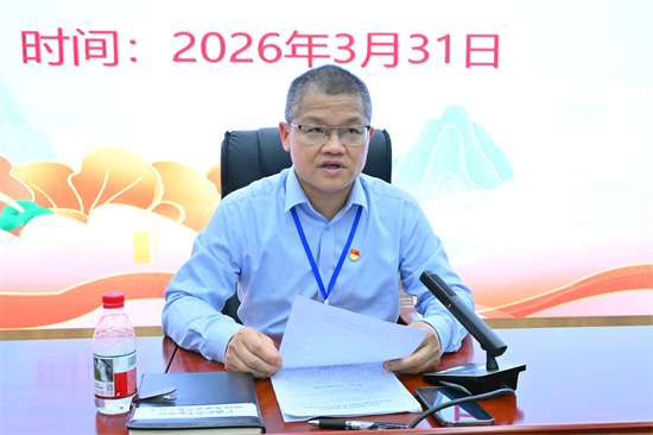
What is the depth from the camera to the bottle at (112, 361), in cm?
104.6
